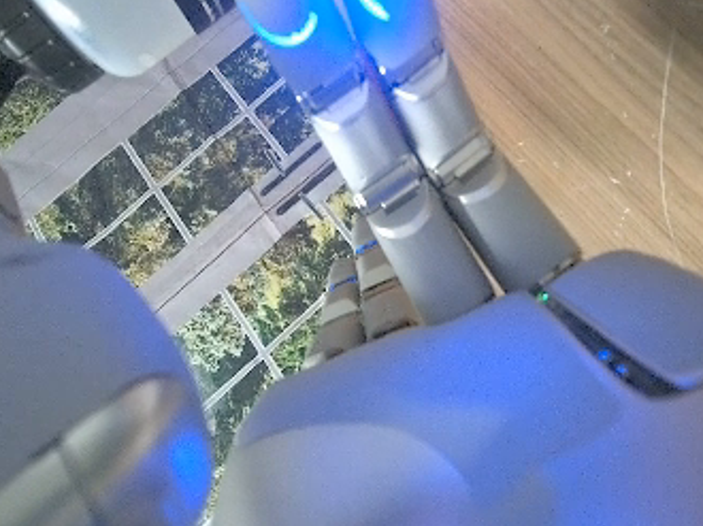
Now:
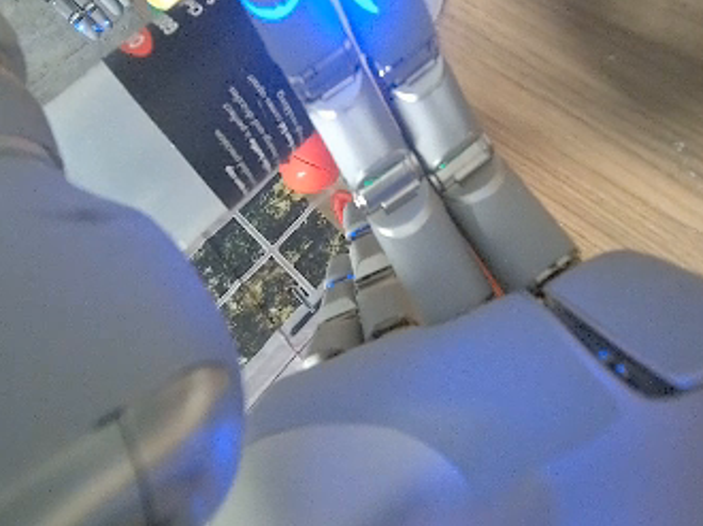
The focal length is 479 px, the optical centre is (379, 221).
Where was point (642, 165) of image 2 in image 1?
[579, 46]
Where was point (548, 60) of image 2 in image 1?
out of view
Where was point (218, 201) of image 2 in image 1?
[184, 23]
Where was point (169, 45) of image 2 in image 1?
out of view
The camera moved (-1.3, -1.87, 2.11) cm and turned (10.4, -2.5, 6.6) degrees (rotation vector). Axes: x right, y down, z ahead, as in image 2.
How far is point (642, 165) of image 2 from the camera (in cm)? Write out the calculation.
Same point in image 1: (579, 46)
Lens distortion: small, but non-square pixels can throw off triangulation
Estimated depth ≈ 16.8 cm
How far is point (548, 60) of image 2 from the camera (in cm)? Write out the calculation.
Same point in image 1: out of view, so can't triangulate
Estimated depth ≈ 16.9 cm
